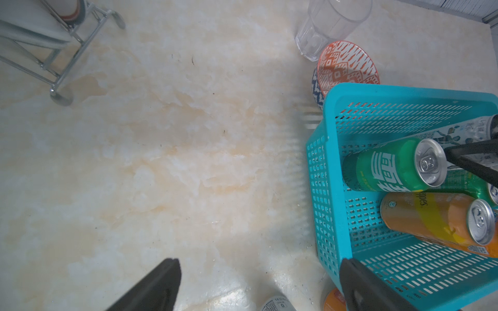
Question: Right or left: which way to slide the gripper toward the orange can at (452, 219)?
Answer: Right, no doubt.

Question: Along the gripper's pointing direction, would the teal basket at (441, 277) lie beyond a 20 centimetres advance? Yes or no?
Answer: no

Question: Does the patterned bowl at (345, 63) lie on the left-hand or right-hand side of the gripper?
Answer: From what I can see, right.

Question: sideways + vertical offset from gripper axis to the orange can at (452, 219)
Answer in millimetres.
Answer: To line the gripper up with the orange can at (452, 219) in its own frame, it should move 250 millimetres to the right and 70 millimetres down.

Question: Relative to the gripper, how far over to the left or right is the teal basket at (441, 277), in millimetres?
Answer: It's 267 millimetres to the right.

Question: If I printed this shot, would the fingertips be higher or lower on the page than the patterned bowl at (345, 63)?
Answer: In the shot, the fingertips appear lower than the patterned bowl at (345, 63).

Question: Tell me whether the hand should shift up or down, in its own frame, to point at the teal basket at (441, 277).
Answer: For pointing at the teal basket at (441, 277), the required vertical shift in the gripper's own frame is down.

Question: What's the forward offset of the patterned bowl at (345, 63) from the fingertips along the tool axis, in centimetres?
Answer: 25.9 centimetres more.

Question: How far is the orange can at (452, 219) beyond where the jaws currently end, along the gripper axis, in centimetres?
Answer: Around 10.3 centimetres to go.

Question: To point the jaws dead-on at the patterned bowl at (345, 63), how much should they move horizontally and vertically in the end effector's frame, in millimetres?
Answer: Go 148 millimetres to the right and 96 millimetres up.

